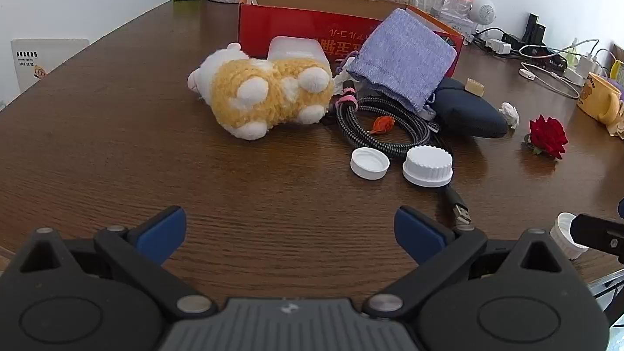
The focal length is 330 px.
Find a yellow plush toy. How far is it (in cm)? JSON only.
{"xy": [250, 96], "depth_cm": 23.9}
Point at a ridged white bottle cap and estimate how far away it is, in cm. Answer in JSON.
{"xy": [428, 165], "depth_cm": 23.2}
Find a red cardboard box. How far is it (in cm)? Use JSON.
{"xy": [340, 21], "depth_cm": 41.1}
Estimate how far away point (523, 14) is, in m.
0.802
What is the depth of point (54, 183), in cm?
19.4
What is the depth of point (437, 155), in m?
0.245
